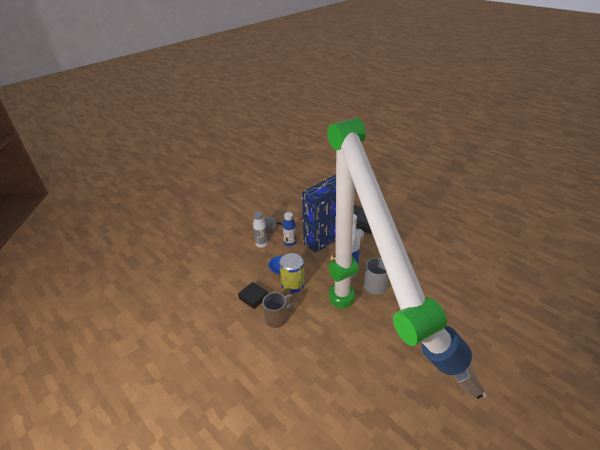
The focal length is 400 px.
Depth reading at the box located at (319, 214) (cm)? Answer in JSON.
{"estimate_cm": 132}
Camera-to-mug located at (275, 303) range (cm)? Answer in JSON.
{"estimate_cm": 120}
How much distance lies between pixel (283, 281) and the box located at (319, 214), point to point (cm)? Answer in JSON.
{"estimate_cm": 25}
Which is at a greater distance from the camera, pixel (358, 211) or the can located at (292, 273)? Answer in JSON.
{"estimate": "pixel (358, 211)"}
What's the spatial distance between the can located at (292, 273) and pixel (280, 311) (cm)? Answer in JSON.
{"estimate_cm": 13}
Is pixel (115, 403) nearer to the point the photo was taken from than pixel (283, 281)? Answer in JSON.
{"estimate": true}
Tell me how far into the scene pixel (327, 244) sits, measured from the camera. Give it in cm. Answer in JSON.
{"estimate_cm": 144}
